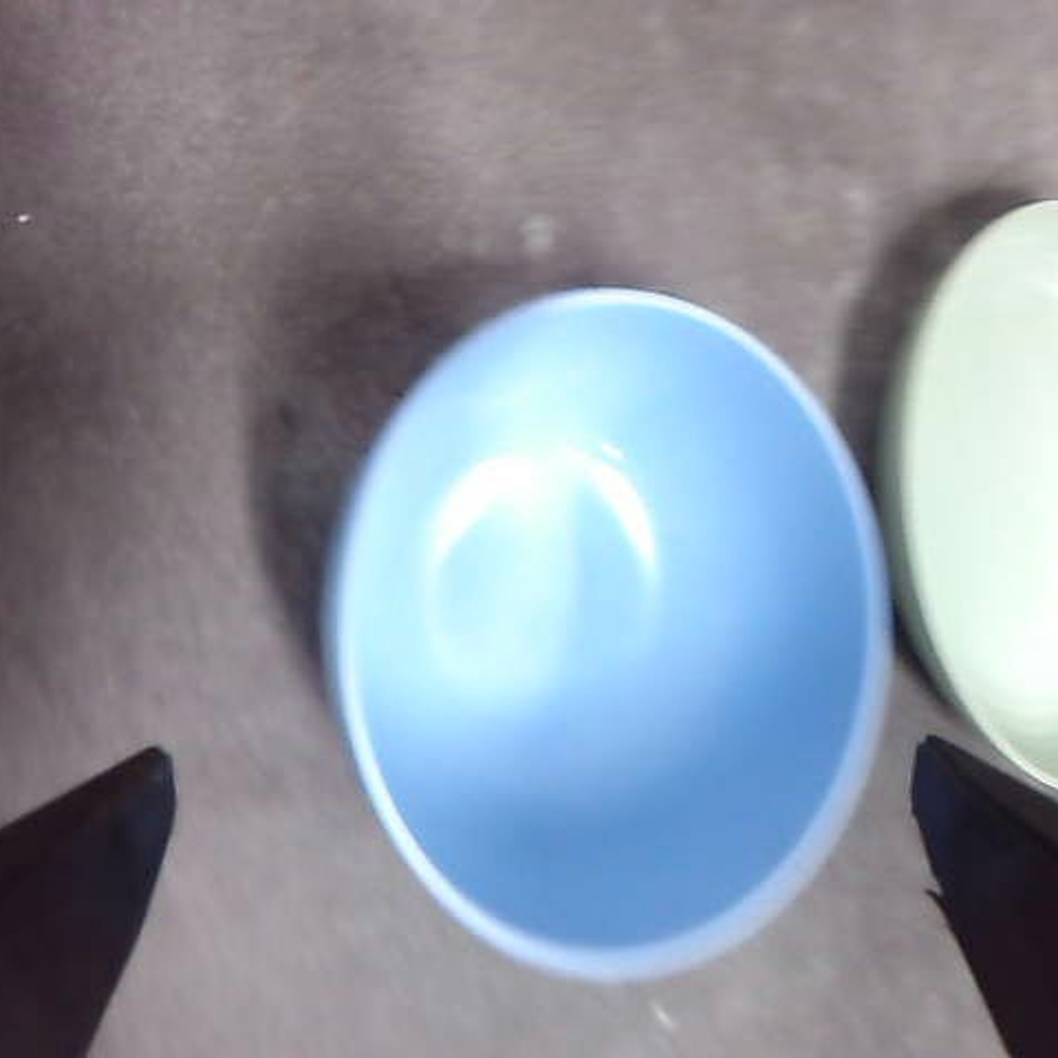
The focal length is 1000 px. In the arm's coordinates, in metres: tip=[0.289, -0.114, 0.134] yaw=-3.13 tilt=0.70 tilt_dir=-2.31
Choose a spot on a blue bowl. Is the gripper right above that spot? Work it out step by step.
Blue bowl: pixel (607, 607)
Where the gripper would land: (376, 739)
Gap right in the image ≈ 0.077 m
Gap up in the image ≈ 0.027 m
Image right, in the arm's axes = (cos(yaw), sin(yaw)) = (cos(-3.13), sin(-3.13)) = (-1.000, -0.012)
Image up, in the arm's axes = (-sin(yaw), cos(yaw)) = (0.012, -1.000)
Move = gap right * image right + gap up * image up = 0.077 * (-1.000, -0.012) + 0.027 * (0.012, -1.000) = (-0.077, -0.028) m
Target = tip + move = (0.289, -0.114) + (-0.077, -0.028) = (0.212, -0.142) m
Length of the move = sqrt((-0.077)^2 + (-0.028)^2) = 0.082 m
Lined up (within 0.02 m)? 0.082 >= 0.02, so no
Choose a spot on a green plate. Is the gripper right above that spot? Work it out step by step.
Green plate: pixel (1056, 479)
Where the gripper would land: (376, 739)
Gap right in the image ≈ 0.276 m
Gap up in the image ≈ 0.078 m
Image right, in the arm's axes = (cos(yaw), sin(yaw)) = (cos(-3.13), sin(-3.13)) = (-1.000, -0.012)
Image up, in the arm's axes = (-sin(yaw), cos(yaw)) = (0.012, -1.000)
Move = gap right * image right + gap up * image up = 0.276 * (-1.000, -0.012) + 0.078 * (0.012, -1.000) = (-0.275, -0.081) m
Target = tip + move = (0.289, -0.114) + (-0.275, -0.081) = (0.014, -0.195) m
Length of the move = sqrt((-0.275)^2 + (-0.081)^2) = 0.287 m
Lined up (within 0.02 m)? 0.287 >= 0.02, so no
